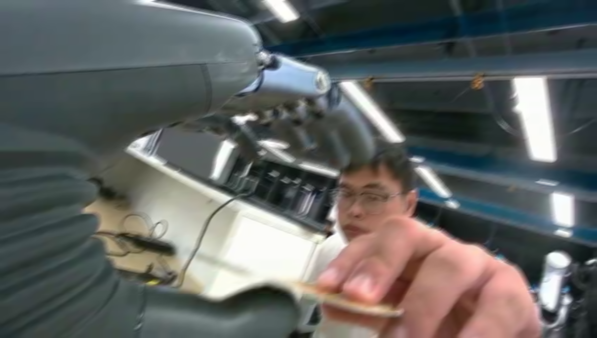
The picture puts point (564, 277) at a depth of 1.5 m.
